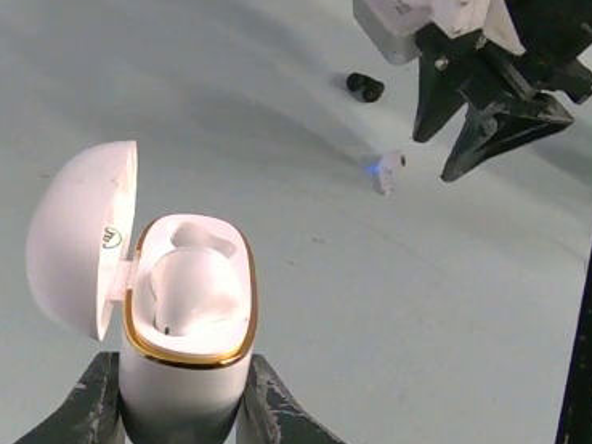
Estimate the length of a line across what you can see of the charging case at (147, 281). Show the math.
Physical size ~ 5.1 cm
Edges: (67, 164), (235, 409)
Apparent size = sqrt((235 - 67)**2 + (409 - 164)**2) = 297 px
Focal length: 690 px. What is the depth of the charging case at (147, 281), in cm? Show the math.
Depth = focal length * physical size / apparent size = 690 * 5.1 / 297 = 11.8 cm
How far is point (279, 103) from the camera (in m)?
0.47
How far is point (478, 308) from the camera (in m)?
0.44
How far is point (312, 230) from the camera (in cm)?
43.5
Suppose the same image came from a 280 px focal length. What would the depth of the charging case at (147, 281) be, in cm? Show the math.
Depth = focal length * physical size / apparent size = 280 * 5.1 / 297 = 4.8 cm
